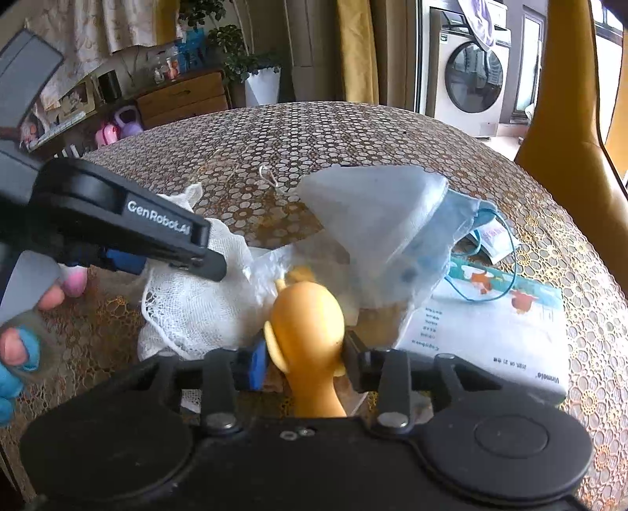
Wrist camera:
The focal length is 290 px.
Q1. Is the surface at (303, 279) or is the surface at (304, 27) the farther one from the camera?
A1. the surface at (304, 27)

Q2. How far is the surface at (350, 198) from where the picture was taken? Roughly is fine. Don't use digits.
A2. twenty centimetres

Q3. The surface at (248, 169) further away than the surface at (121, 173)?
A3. no

